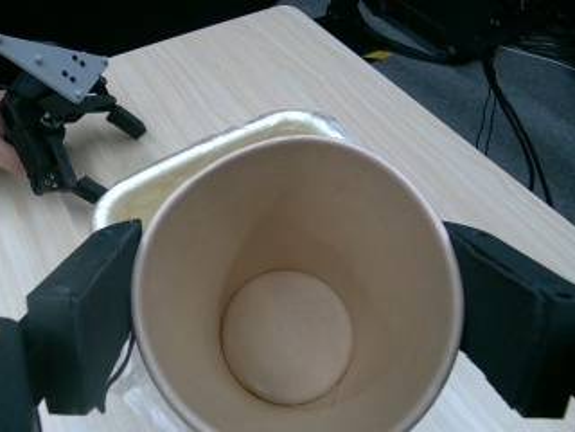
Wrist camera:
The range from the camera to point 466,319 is 8.6 centimeters.
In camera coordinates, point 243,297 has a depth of 15.2 centimeters.
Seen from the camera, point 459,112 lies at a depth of 154.4 centimeters.
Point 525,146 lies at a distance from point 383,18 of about 82.8 centimeters.
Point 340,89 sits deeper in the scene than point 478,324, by 43.3 centimeters.
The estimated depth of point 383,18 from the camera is 179.3 centimeters.
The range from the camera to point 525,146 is 146.5 centimeters.
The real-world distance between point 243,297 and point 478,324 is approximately 9.0 centimeters.
